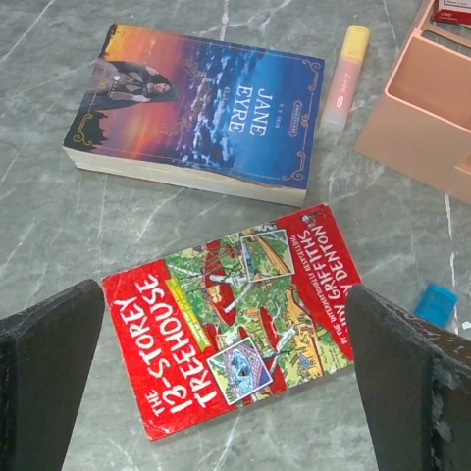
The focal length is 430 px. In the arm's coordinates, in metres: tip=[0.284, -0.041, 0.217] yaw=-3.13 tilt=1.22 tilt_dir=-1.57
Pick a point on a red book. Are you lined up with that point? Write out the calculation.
Red book: at (237, 314)
Going straight down, the gripper lands at: (223, 339)
Error right in the picture ≈ 0.010 m
Error up in the picture ≈ 0.020 m
Picture right, in the arm's axes = (cos(yaw), sin(yaw)) = (cos(-3.13), sin(-3.13)) = (-1.000, -0.012)
Picture up, in the arm's axes = (-sin(yaw), cos(yaw)) = (0.012, -1.000)
Move = error right · picture right + error up · picture up = 0.010 · (-1.000, -0.012) + 0.020 · (0.012, -1.000) = (-0.010, -0.020) m
New position = tip + move = (0.284, -0.041) + (-0.010, -0.020) = (0.274, -0.061) m
Length of the move = √((-0.010)² + (-0.020)²) = 0.022 m
Lined up (within 0.02 m)? 0.022 ≥ 0.02, so no
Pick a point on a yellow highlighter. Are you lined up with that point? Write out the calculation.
Yellow highlighter: at (345, 64)
Going straight down, the gripper lands at: (223, 339)
Error right in the picture ≈ 0.111 m
Error up in the picture ≈ 0.263 m
Picture right, in the arm's axes = (cos(yaw), sin(yaw)) = (cos(-3.13), sin(-3.13)) = (-1.000, -0.012)
Picture up, in the arm's axes = (-sin(yaw), cos(yaw)) = (0.012, -1.000)
Move = error right · picture right + error up · picture up = 0.111 · (-1.000, -0.012) + 0.263 · (0.012, -1.000) = (-0.108, -0.264) m
New position = tip + move = (0.284, -0.041) + (-0.108, -0.264) = (0.176, -0.305) m
Length of the move = √((-0.108)² + (-0.264)²) = 0.285 m
Lined up (within 0.02 m)? 0.285 ≥ 0.02, so no
